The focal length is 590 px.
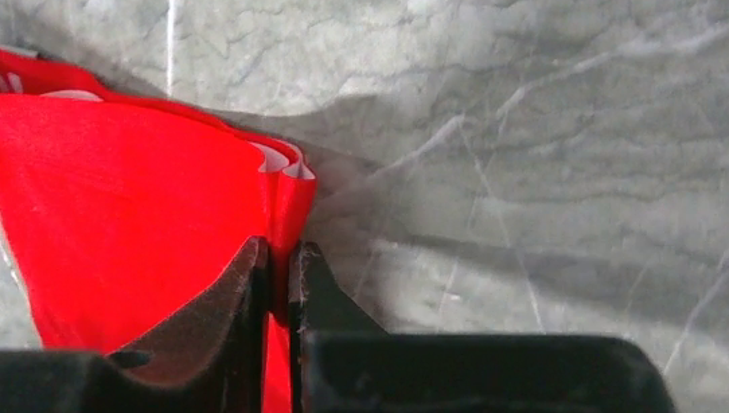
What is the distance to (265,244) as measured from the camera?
139mm

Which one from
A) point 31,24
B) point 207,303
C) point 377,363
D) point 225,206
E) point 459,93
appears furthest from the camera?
point 31,24

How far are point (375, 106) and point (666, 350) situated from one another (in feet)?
0.268

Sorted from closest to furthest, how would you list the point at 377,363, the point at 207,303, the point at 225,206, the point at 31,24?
the point at 377,363 → the point at 207,303 → the point at 225,206 → the point at 31,24

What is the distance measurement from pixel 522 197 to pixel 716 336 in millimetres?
46

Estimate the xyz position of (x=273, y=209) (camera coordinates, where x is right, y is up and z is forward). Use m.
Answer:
(-0.022, -0.001, 0.137)

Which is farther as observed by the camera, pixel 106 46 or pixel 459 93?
pixel 106 46

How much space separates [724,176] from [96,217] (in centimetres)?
17.2

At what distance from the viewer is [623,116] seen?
111mm

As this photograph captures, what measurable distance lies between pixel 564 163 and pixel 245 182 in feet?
0.263

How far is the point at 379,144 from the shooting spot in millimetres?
141

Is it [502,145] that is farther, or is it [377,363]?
[502,145]

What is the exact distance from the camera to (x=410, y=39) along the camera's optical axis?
0.124 meters

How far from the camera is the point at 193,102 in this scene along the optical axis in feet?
0.542

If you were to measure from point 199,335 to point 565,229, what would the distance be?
82mm

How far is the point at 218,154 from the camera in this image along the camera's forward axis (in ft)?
0.515

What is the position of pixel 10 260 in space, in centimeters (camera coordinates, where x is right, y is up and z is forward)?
(-18.8, -2.9, 29.3)

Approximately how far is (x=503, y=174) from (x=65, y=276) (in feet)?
0.552

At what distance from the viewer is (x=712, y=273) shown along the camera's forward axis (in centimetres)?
11.9

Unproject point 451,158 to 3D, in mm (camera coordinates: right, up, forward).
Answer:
(19, 11, 134)

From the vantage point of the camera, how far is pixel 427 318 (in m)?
0.162

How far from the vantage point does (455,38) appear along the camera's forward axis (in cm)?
11.9
